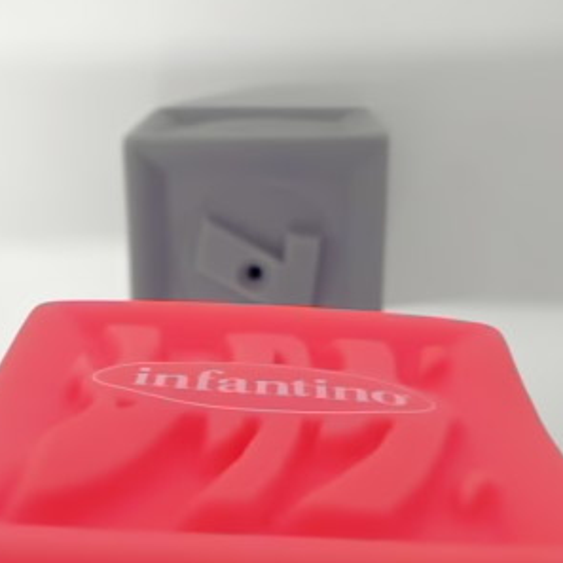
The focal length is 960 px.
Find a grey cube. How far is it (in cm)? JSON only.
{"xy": [256, 201], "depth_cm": 19.8}
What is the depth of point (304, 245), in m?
0.201
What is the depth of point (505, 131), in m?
0.243
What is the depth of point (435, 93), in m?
0.240
